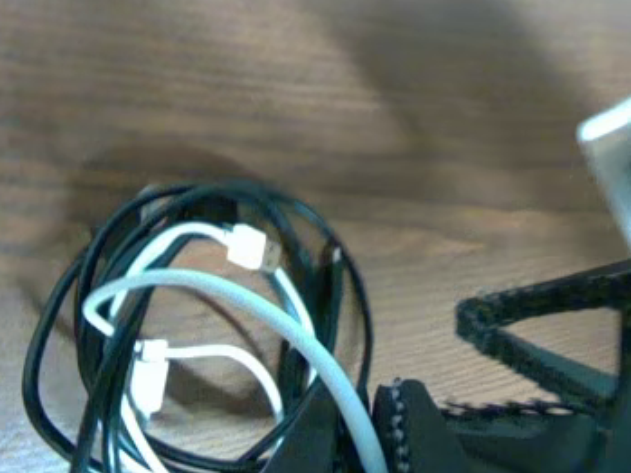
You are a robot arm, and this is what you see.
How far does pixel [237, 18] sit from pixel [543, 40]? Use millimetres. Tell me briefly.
Measured in 3D, the distance from pixel [543, 40] to pixel [237, 18] is 211 mm.

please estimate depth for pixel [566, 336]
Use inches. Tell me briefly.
The depth of pixel [566, 336] is 13.6 in.

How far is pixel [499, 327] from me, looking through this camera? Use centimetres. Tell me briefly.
Seen from the camera, pixel [499, 327] lies at a depth of 21.4 cm.

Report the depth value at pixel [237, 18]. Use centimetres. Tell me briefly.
The camera is separated from pixel [237, 18] by 28.2 cm.

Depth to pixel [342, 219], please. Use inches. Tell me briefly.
Along the camera's viewing axis, pixel [342, 219] is 11.5 in out.

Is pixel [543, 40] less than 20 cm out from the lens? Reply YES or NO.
NO

